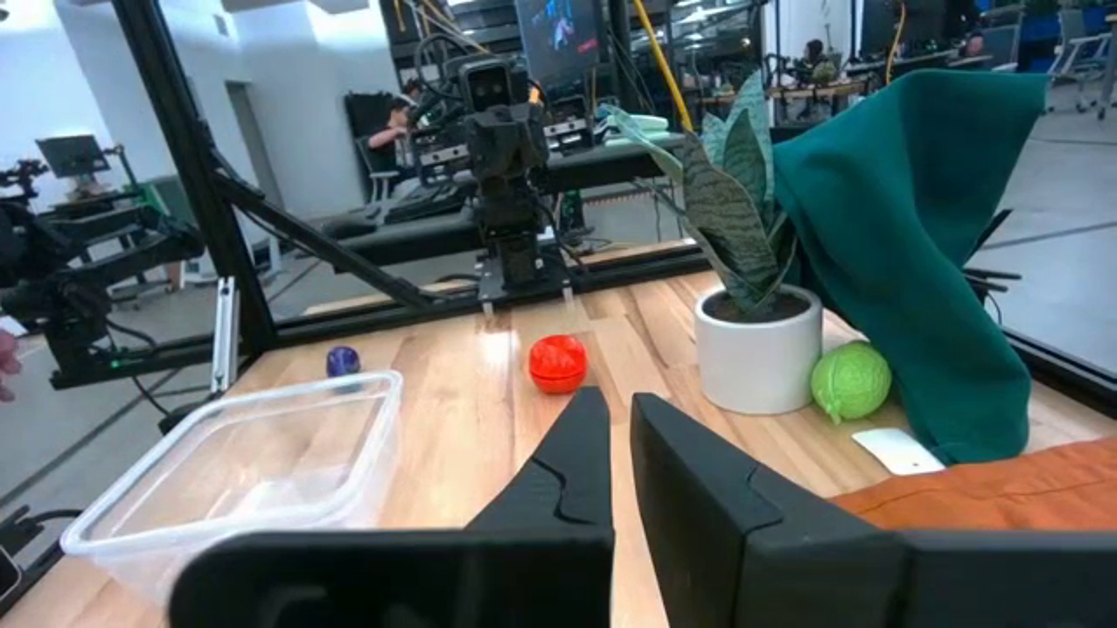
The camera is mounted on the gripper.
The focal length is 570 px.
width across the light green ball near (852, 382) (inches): 2.3
